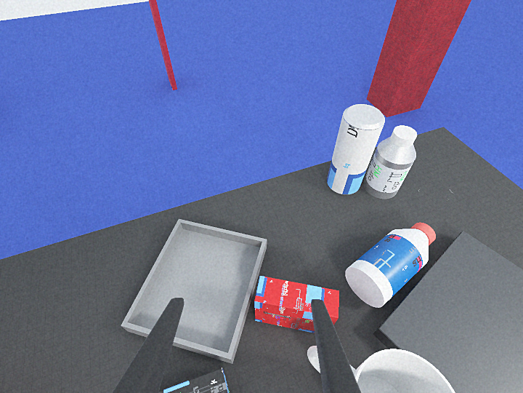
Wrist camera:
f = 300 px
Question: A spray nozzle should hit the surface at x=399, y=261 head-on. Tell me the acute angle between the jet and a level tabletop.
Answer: Around 72 degrees

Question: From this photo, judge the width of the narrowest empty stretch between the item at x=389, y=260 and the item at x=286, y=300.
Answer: Around 1.7 in

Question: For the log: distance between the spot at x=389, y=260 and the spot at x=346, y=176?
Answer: Around 5.6 in

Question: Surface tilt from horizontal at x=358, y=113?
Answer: Around 0 degrees

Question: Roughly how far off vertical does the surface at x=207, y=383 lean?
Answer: Around 90 degrees

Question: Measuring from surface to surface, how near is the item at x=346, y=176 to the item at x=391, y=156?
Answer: Around 0.3 in

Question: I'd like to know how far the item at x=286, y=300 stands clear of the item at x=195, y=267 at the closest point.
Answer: Around 0.4 in

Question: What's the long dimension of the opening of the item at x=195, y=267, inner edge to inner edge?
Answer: Around 5.4 in

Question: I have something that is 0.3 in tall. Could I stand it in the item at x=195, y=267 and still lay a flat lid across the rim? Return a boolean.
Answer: True

